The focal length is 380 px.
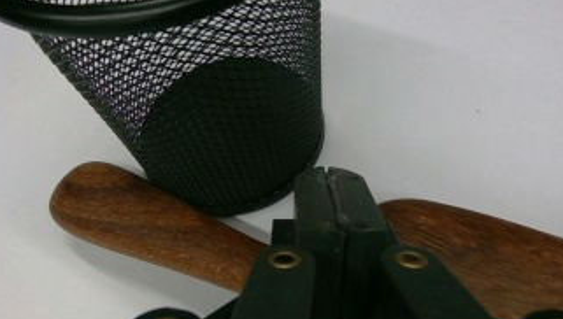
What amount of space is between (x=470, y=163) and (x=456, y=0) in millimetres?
103

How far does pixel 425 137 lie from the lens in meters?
0.163

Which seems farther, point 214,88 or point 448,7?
point 448,7

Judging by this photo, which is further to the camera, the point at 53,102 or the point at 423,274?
the point at 53,102

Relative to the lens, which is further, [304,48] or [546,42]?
[546,42]

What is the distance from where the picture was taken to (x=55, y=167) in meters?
0.174

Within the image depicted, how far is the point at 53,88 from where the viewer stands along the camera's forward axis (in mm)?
200

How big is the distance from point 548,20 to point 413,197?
0.127m

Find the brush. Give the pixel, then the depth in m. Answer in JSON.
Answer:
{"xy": [151, 221], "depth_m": 0.127}

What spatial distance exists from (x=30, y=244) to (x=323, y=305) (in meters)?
0.136

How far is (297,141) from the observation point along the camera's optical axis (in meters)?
0.137

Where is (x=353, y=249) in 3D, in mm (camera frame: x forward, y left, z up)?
(72, -14, -17)

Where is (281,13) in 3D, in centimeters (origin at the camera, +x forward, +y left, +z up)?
(8.6, 0.0, 3.2)

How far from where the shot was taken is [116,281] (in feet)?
0.471

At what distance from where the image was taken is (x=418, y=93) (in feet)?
0.577

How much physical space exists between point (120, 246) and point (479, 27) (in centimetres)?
19.5

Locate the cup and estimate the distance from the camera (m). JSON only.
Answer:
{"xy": [202, 97], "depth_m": 0.096}

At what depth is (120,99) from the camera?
9.6 centimetres

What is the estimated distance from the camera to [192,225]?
0.411 ft
